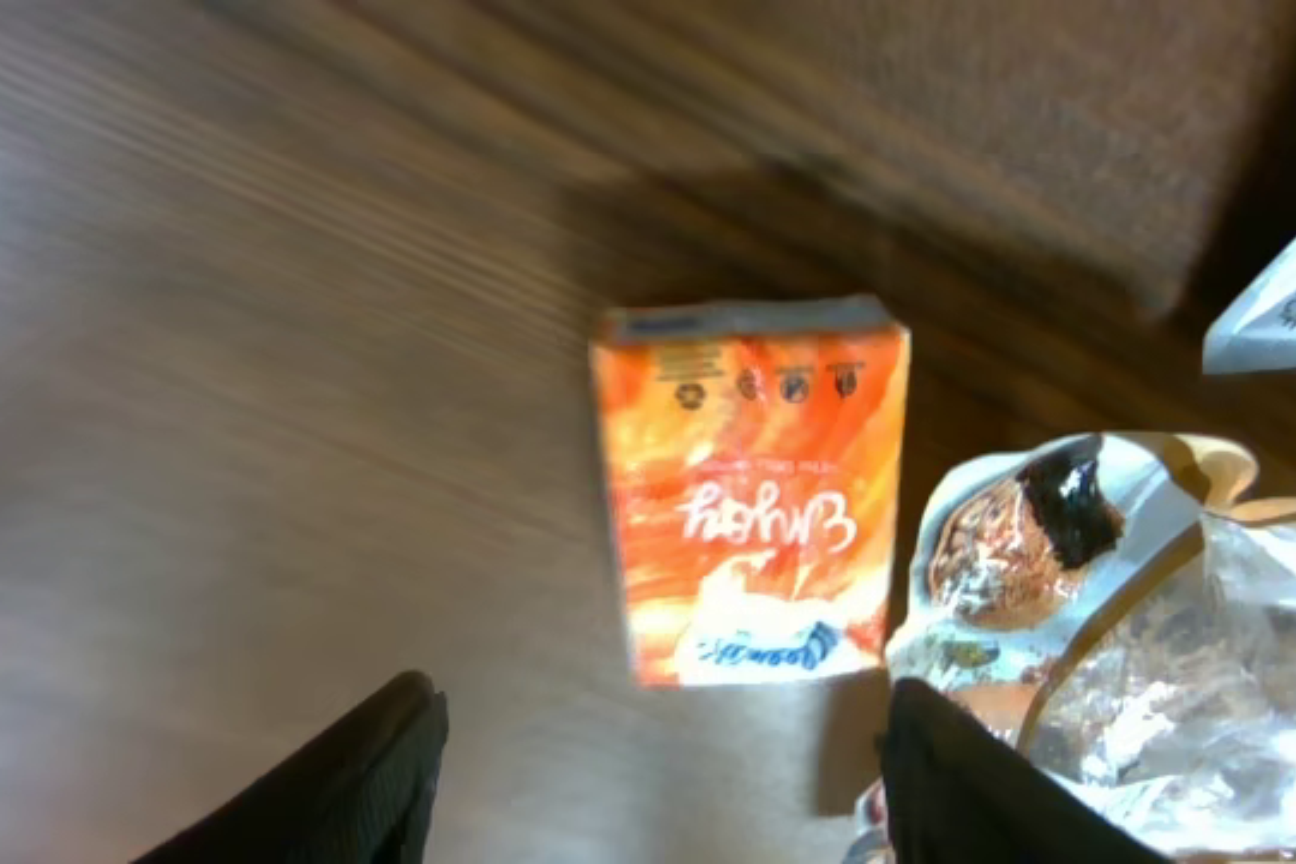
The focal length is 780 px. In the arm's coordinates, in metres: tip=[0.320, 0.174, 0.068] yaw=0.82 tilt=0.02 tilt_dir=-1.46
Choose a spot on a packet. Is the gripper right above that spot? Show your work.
Packet: at (747, 387)
Spot straight below the gripper: (662, 512)
Error right in the image ≈ 0.014 m
Error up in the image ≈ 0.025 m
Image right, in the arm's axes = (cos(yaw), sin(yaw)) = (cos(0.82), sin(0.82)) = (0.682, 0.731)
Image up, in the arm's axes = (-sin(yaw), cos(yaw)) = (-0.731, 0.682)
Move = error right × image right + error up × image up = 0.014 × (0.682, 0.731) + 0.025 × (-0.731, 0.682) = (-0.009, 0.027) m
Goal = tip + move = (0.320, 0.174) + (-0.009, 0.027) = (0.311, 0.201) m
Distance to move = √((-0.009)² + 0.027²) = 0.028 m
Lined up (within 0.02 m)? 0.028 ≥ 0.02, so no
